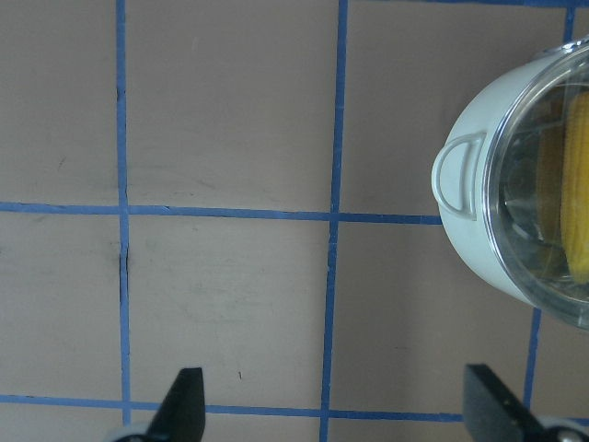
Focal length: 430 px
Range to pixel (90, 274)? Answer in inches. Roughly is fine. Approximately 19 in.
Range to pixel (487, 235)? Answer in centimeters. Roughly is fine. Approximately 35 cm.
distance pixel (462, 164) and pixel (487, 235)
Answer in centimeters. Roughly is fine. Approximately 6 cm.
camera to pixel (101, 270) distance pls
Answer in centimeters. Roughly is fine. Approximately 49 cm.
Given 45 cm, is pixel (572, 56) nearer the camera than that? Yes.
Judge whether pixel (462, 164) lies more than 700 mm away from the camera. No.
